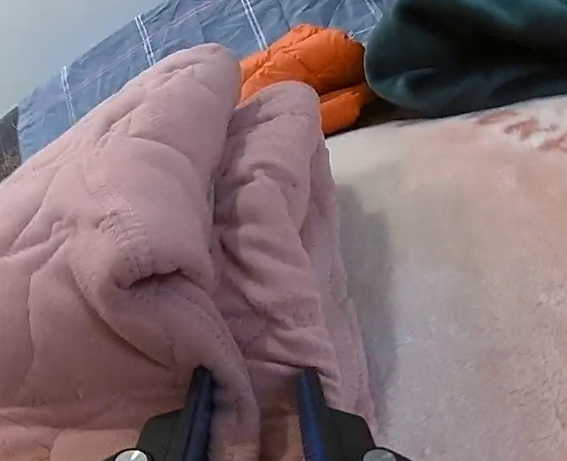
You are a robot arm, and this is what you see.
Find the blue plaid quilt. Give the pixel, then the depth in centimeters. Write "none" for anything that's not in the picture. -> (x=255, y=6), 102.7cm
Point (x=141, y=200) to the folded dark green fleece located at (x=504, y=39), how far? Reply in plain English. Write "none" for anything that's not in the picture. -> Approximately 29.1cm.
I want to know how far point (x=292, y=205) is from point (x=153, y=128). Reply in plain English. -> Estimated: 5.5cm.
So how much further back is point (x=473, y=26) than the pink garment located at (x=106, y=270), then? Reply in plain English. Write "none" for anything that's not in the picture. -> About 17.4cm.
Where in the image can you see the orange puffer jacket? Write "none" for anything that's not in the picture. -> (x=307, y=66)
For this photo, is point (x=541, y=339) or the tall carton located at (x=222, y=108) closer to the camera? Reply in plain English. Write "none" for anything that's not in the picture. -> none
closest to cam between point (x=484, y=126) and point (x=108, y=64)? Reply in plain English. -> It's point (x=484, y=126).
